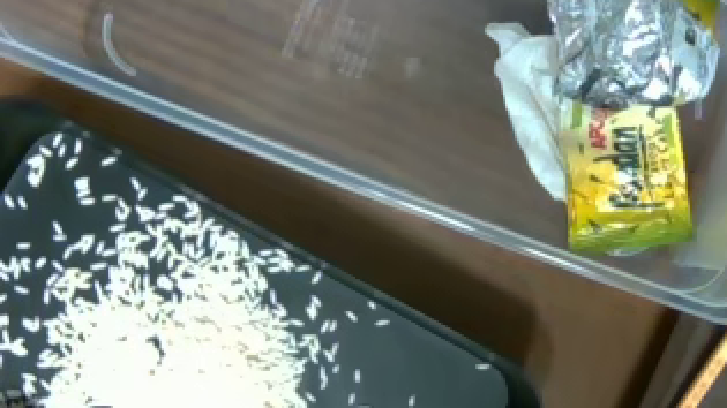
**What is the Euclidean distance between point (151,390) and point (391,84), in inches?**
around 6.9 inches

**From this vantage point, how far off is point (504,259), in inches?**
around 13.9 inches

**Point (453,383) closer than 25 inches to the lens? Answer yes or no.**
yes

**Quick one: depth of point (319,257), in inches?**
around 14.1 inches

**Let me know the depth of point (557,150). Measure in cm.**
around 32.5 centimetres

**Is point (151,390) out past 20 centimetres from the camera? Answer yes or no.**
yes

